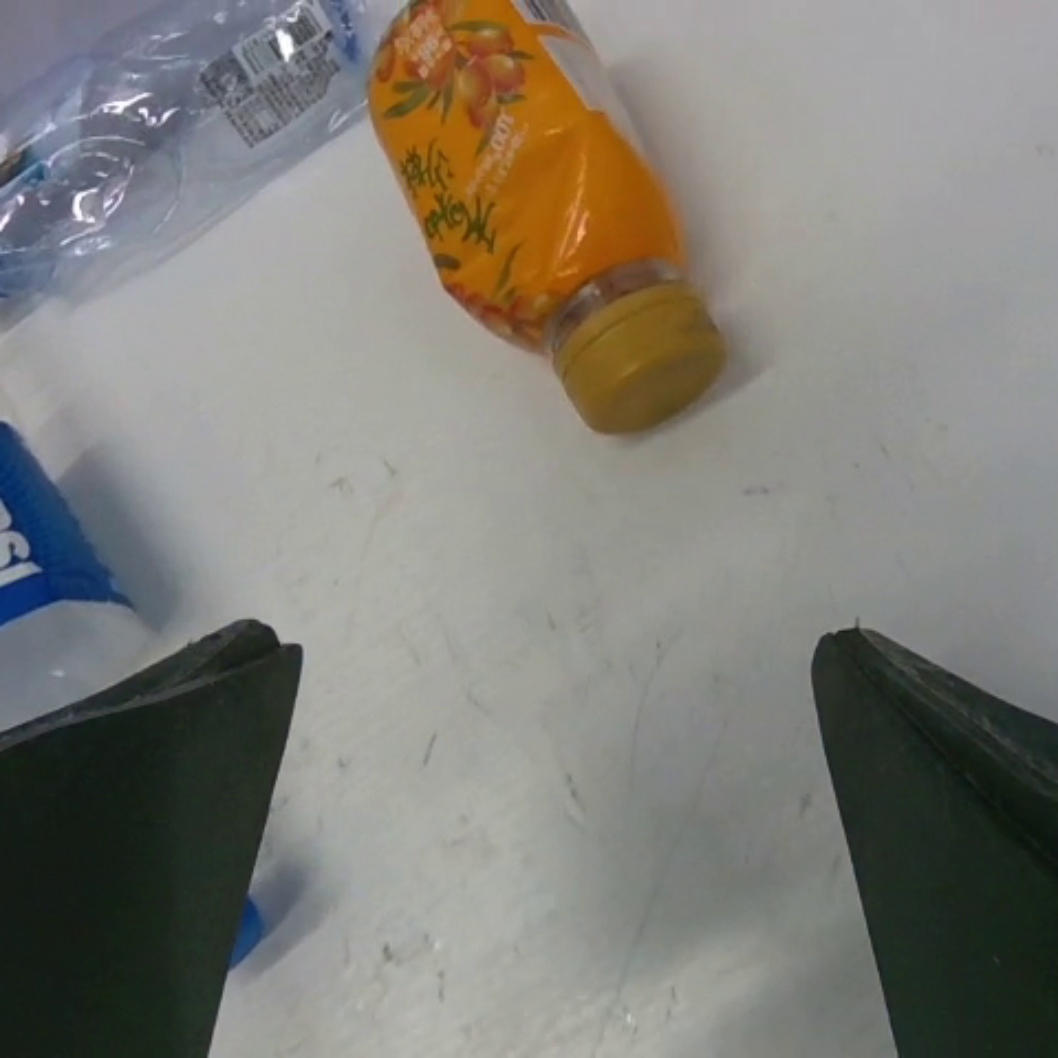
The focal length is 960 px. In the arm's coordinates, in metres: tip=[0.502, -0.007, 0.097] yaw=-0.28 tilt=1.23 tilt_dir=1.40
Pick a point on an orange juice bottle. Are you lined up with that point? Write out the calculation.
Orange juice bottle: at (536, 190)
Going straight down, the gripper lands at: (668, 723)
Error right in the image ≈ -0.016 m
Error up in the image ≈ 0.118 m
Image right, in the arm's axes = (cos(yaw), sin(yaw)) = (cos(-0.28), sin(-0.28)) = (0.961, -0.276)
Image up, in the arm's axes = (-sin(yaw), cos(yaw)) = (0.276, 0.961)
Move = error right · image right + error up · image up = -0.016 · (0.961, -0.276) + 0.118 · (0.276, 0.961) = (0.017, 0.118) m
New position = tip + move = (0.502, -0.007) + (0.017, 0.118) = (0.519, 0.111) m
Length of the move = √(0.017² + 0.118²) = 0.119 m
Lined up (within 0.02 m)? 0.119 ≥ 0.02, so no
